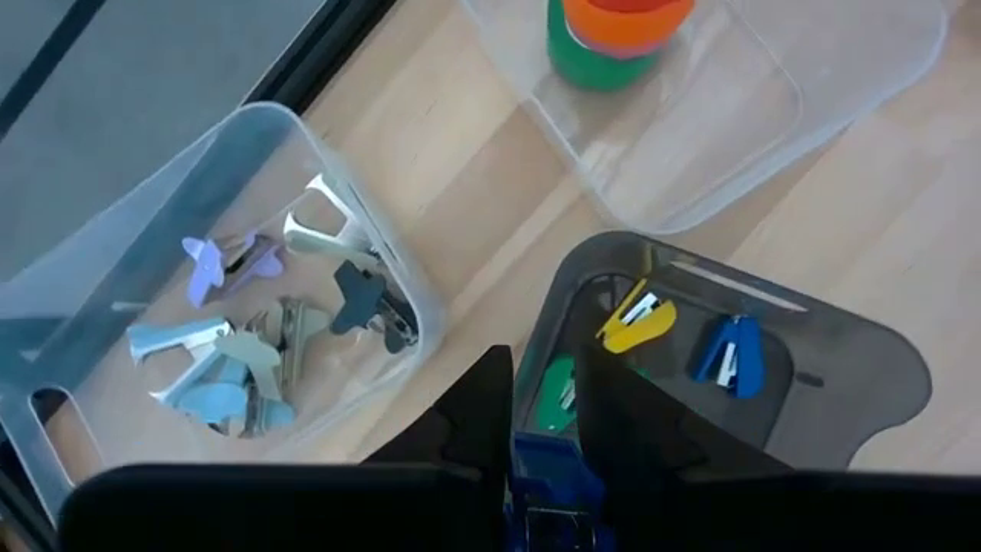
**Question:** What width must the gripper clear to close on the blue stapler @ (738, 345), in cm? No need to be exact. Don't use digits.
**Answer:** three centimetres

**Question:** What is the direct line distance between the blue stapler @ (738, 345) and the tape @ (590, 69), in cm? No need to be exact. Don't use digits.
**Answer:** sixteen centimetres

